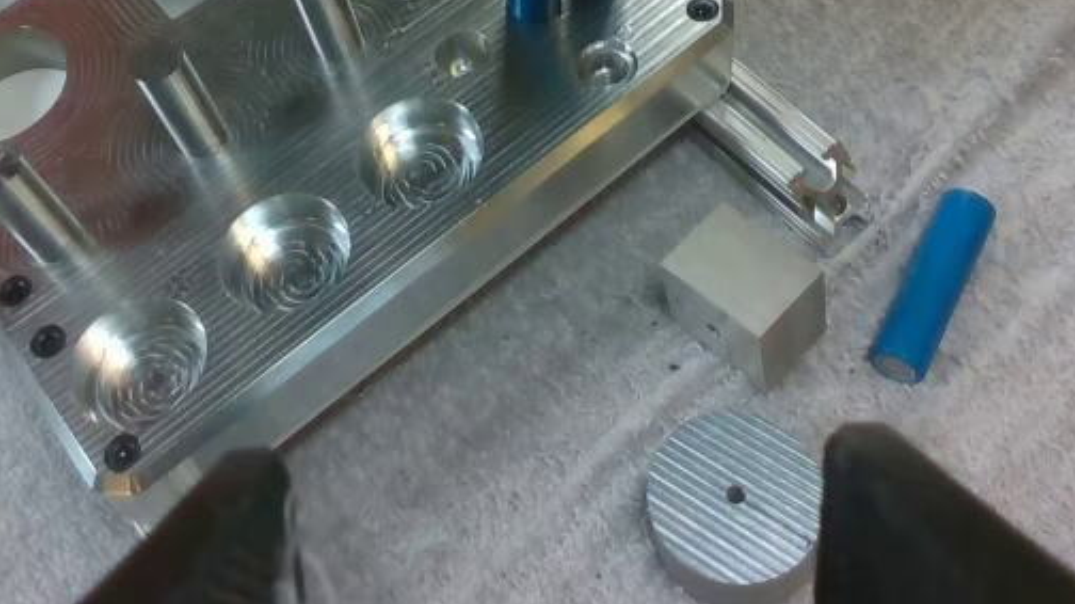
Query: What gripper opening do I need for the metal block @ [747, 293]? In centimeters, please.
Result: Around 3.4 cm
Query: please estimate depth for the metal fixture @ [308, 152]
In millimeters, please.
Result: Around 413 mm
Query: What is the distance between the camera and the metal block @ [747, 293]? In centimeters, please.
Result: Around 38.6 cm
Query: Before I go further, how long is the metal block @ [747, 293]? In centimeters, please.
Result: Around 5.3 cm
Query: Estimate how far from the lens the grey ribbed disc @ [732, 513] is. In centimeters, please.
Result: Around 36.3 cm
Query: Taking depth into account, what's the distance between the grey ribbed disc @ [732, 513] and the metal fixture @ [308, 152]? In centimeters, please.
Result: Around 16.8 cm
